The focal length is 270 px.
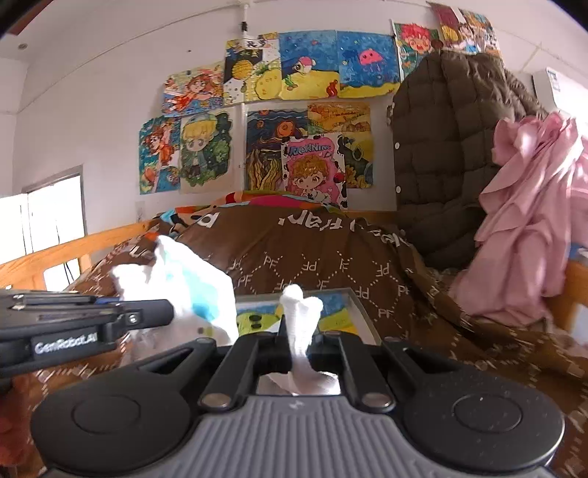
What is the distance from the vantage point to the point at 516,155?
1.194 ft

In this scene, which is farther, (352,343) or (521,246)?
(521,246)

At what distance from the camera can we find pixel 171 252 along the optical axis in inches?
7.42

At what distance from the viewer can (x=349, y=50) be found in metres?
0.910

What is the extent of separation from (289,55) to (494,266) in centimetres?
111.2

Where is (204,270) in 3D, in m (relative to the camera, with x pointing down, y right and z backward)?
(0.011, -0.071, -0.201)

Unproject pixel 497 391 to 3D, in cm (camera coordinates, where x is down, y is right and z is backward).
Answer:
(3.4, 5.1, -4.9)

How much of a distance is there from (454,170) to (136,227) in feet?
3.485

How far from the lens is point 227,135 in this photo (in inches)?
41.45

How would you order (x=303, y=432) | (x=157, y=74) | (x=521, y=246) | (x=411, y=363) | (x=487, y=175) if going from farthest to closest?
(x=157, y=74) → (x=487, y=175) → (x=521, y=246) → (x=411, y=363) → (x=303, y=432)

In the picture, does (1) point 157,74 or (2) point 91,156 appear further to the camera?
(2) point 91,156

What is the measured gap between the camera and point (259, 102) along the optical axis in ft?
3.303

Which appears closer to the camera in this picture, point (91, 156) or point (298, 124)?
point (298, 124)

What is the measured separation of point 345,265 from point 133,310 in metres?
0.503

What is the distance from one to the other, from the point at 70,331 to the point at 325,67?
1208 mm

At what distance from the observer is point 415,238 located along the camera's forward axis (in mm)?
684

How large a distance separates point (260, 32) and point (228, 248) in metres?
1.036

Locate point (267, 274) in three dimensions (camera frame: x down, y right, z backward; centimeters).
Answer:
(3.9, -6.5, -59.5)

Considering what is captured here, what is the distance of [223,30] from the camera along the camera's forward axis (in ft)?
3.056

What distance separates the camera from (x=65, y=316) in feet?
0.268

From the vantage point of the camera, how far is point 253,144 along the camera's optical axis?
1051 millimetres

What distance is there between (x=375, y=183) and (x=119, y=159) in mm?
1257

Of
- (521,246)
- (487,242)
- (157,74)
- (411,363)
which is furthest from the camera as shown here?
(157,74)
